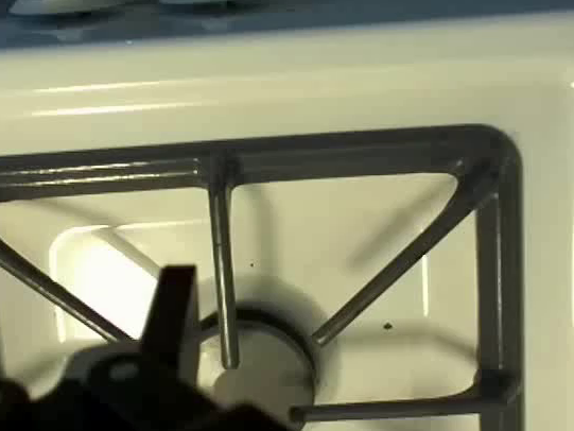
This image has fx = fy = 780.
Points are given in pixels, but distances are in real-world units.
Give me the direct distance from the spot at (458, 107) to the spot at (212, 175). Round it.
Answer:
About 11 centimeters.
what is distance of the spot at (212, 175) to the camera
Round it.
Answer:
The depth is 35 centimeters.
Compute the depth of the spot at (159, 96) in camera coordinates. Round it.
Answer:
Roughly 34 centimeters.
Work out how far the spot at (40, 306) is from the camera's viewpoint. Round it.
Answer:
Around 38 centimeters.
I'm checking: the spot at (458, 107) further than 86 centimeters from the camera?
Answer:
no
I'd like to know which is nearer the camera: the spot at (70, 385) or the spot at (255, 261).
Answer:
The spot at (70, 385) is closer.
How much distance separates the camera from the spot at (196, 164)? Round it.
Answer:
Depth: 35 centimeters.
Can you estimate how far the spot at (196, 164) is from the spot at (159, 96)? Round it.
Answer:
Just about 3 centimeters.
